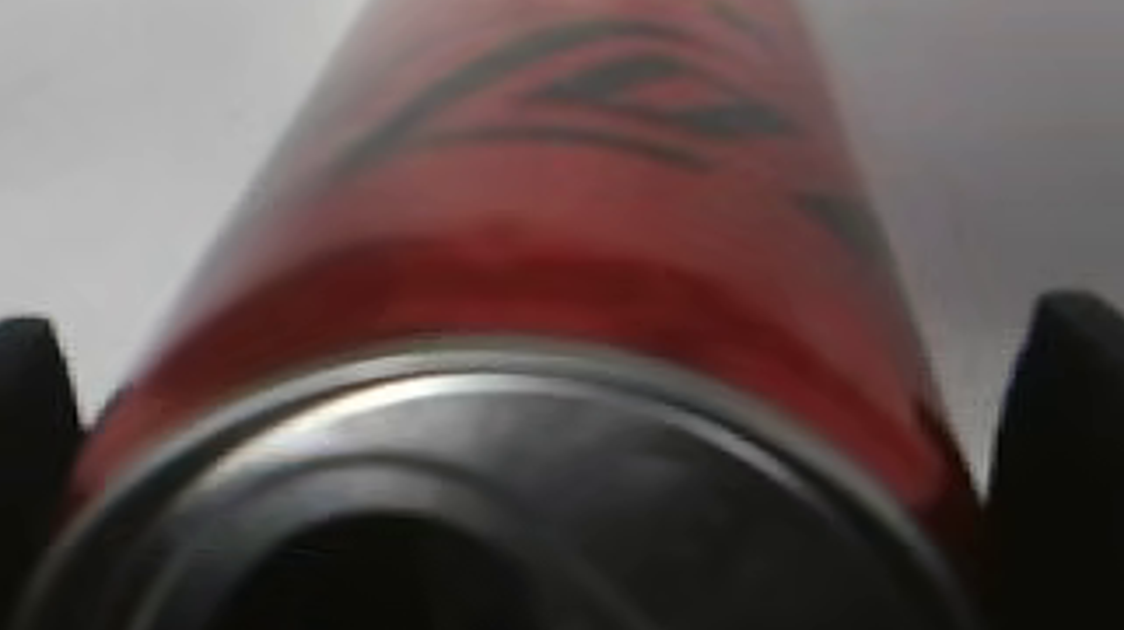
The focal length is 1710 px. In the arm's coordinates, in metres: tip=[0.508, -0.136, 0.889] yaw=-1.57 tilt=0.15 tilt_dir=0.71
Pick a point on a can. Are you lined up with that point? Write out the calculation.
Can: at (502, 617)
Spot straight below the gripper: (544, 450)
Offset right in the image ≈ 0.001 m
Offset up in the image ≈ 0.010 m (measured in the arm's xy plane; from this camera angle, the point appears below the landing spot)
Image right, in the arm's axes = (cos(yaw), sin(yaw)) = (cos(-1.57), sin(-1.57)) = (0.001, -1.000)
Image up, in the arm's axes = (-sin(yaw), cos(yaw)) = (1.000, 0.001)
Move = offset right × image right + offset up × image up = 0.001 × (0.001, -1.000) + 0.010 × (1.000, 0.001) = (0.010, -0.001) m
New position = tip + move = (0.508, -0.136) + (0.010, -0.001) = (0.518, -0.137) m
Length of the move = √(0.010² + (-0.001)²) = 0.010 m
Lined up (within 0.02 m)? 0.010 < 0.02, so yes
